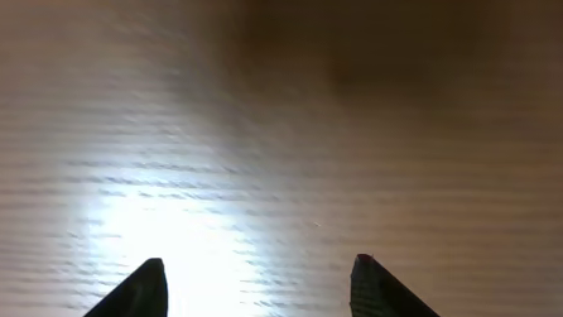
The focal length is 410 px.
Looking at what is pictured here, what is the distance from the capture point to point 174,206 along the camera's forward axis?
0.15 m

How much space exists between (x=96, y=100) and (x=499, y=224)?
152 millimetres

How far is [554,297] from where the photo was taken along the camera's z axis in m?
0.17

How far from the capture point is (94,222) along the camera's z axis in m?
0.14

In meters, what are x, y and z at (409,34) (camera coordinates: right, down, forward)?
(0.042, -0.041, 0.136)

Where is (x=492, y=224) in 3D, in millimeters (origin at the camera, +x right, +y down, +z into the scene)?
(79, 24, 159)

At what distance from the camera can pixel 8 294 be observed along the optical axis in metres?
0.15

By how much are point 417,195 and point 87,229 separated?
4.73 inches

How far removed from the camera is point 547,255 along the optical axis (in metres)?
0.16

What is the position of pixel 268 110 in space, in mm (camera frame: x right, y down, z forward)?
(-5, -16, 139)

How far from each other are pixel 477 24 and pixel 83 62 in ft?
0.43

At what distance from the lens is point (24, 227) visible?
0.469 ft

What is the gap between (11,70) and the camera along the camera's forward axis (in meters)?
0.13

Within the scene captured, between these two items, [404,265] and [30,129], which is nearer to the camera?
[30,129]

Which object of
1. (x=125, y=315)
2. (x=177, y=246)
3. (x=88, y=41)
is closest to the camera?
(x=125, y=315)

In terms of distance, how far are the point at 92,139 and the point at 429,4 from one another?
12.1 centimetres

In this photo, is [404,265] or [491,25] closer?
[491,25]

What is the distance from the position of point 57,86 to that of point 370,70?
105 mm

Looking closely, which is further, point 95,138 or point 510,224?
point 510,224

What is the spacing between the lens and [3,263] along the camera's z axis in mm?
146

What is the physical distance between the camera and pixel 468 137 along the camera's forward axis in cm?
14.8

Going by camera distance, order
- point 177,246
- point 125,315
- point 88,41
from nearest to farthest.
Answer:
1. point 125,315
2. point 88,41
3. point 177,246

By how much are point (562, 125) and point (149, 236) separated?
0.15 m
